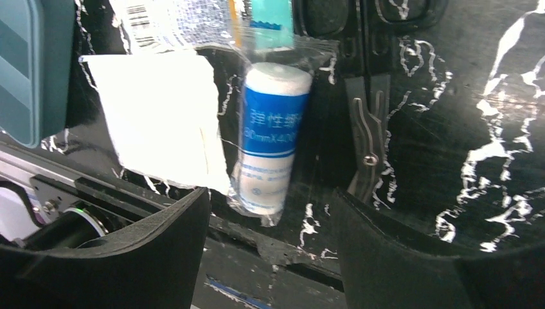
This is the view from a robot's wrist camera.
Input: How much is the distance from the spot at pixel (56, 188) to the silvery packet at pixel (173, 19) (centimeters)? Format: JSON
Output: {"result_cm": 27.9}
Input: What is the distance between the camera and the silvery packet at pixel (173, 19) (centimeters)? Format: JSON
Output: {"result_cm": 14.2}
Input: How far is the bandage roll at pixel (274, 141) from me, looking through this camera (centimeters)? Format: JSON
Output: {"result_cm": 13.6}
